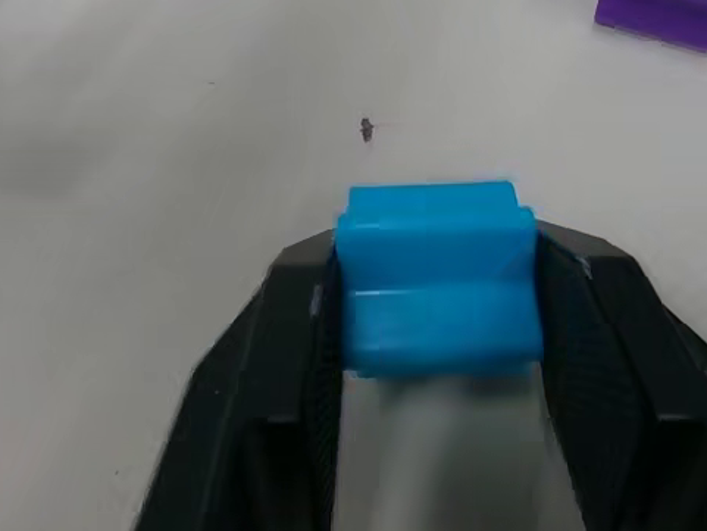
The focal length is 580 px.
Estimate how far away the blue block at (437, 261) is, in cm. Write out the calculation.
Real size: about 2.9 cm
Edge pixels: (434, 184), (442, 374)
Size in the image = sqrt((442 - 434)^2 + (374 - 184)^2) = 190 px
Distance = focal length * real size / size in the image = 580 * 2.9 / 190 = 8.9 cm
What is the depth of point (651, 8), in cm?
13.3
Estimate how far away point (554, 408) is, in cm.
8.3
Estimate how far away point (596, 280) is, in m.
0.072
